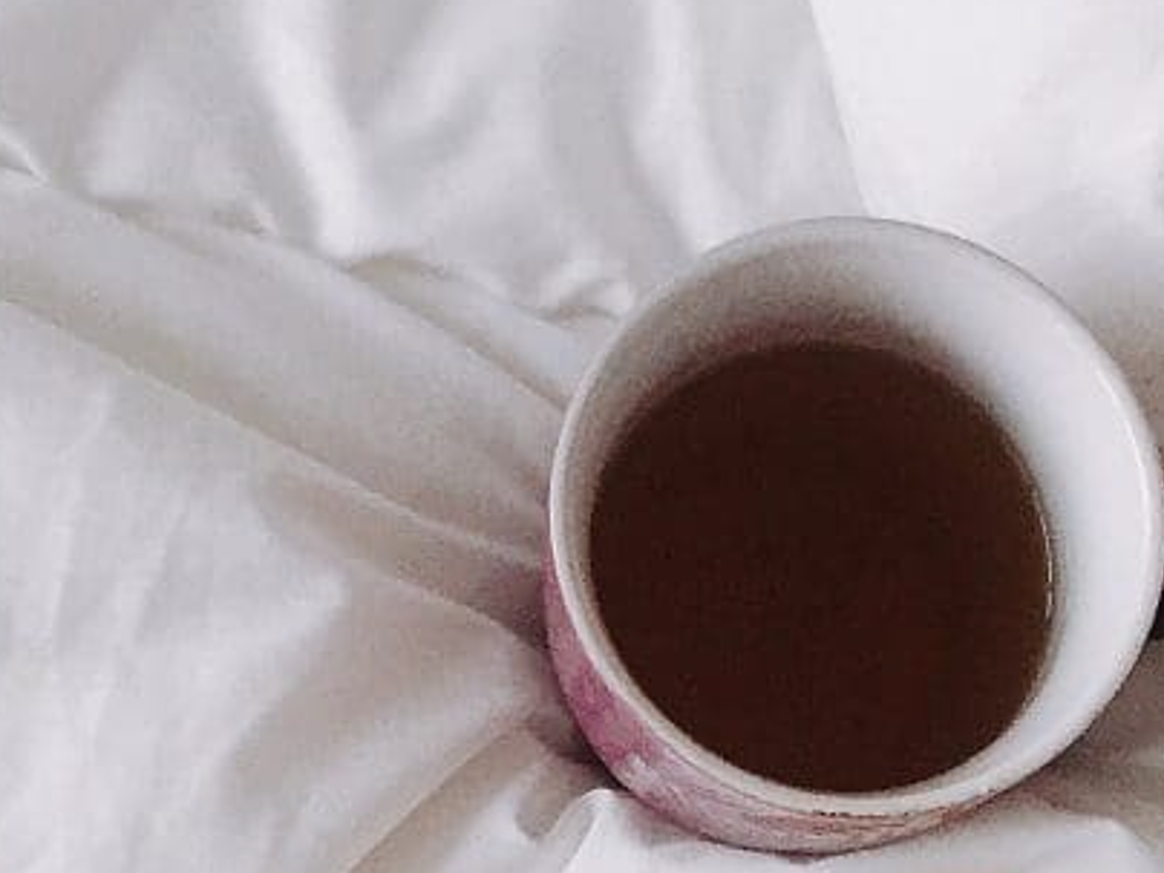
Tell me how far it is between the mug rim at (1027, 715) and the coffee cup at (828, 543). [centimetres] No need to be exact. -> approx 5 centimetres
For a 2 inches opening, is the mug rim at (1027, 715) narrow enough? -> No.
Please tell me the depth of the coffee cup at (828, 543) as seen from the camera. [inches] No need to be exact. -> It's roughly 23 inches from the lens.
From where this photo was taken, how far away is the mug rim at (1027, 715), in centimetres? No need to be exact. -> The camera is 56 centimetres from the mug rim at (1027, 715).
